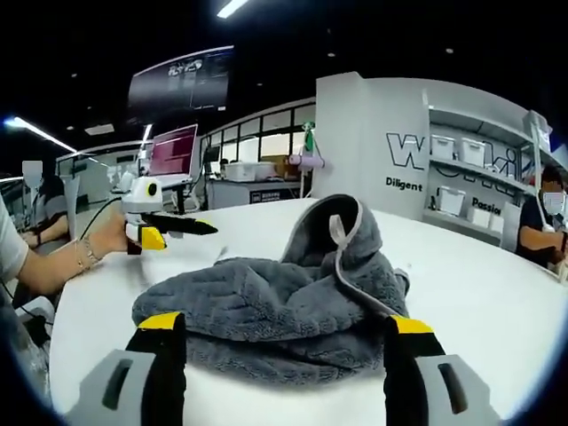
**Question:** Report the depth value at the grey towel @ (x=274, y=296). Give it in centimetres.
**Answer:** The camera is 16.0 cm from the grey towel @ (x=274, y=296).

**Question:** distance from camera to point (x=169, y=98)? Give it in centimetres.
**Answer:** Somewhere near 57.6 cm.

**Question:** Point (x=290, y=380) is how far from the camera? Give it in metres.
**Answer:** Looks like 0.113 m.

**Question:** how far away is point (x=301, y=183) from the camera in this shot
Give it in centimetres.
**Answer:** That's 262.8 cm.

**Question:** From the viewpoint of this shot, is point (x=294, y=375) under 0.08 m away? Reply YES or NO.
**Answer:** NO

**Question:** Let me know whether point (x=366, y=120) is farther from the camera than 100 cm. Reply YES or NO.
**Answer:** YES

